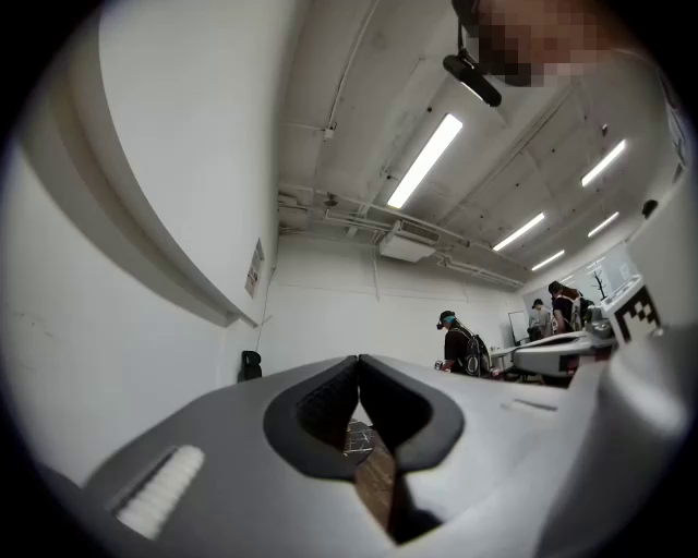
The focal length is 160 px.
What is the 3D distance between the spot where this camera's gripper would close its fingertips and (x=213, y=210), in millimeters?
922

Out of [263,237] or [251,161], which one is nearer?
[251,161]

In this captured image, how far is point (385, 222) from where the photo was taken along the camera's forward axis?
2957 mm

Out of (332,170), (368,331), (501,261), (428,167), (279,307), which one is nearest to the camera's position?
(428,167)

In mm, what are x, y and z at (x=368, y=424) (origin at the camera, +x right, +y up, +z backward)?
(225, -2005, -1741)

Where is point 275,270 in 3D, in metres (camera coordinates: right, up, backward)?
(-1.148, 0.074, -2.342)

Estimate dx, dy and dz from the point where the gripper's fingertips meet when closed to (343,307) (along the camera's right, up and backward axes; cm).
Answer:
(-13.5, -43.8, -234.2)

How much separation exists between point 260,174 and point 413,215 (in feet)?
8.39

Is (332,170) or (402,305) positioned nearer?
(332,170)

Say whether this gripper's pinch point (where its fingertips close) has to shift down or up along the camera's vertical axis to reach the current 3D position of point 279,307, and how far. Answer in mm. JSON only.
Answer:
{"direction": "down", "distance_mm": 395}

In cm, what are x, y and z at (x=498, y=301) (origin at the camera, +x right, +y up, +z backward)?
(468.4, -81.8, -412.4)

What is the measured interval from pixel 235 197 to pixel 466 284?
189.60 inches

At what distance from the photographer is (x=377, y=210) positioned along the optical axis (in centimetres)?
271.8

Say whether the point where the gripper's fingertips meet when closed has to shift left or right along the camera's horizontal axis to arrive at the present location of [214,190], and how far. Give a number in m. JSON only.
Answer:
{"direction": "left", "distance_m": 0.652}

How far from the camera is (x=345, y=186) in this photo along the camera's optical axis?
217.3cm

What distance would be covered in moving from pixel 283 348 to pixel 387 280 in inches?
80.95

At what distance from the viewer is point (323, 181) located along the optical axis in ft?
6.80

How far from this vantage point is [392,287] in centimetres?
293.9

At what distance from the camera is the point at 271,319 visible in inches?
80.03

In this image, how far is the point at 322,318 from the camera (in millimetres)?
2281

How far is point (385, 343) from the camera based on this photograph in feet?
7.88

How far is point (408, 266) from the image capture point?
3.31m

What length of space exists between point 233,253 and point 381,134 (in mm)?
1935

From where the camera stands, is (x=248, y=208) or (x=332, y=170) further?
(x=332, y=170)

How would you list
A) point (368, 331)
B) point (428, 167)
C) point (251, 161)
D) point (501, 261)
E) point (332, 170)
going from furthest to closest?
point (501, 261) → point (368, 331) → point (332, 170) → point (428, 167) → point (251, 161)

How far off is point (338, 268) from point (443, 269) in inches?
104.23

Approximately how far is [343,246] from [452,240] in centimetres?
242.1
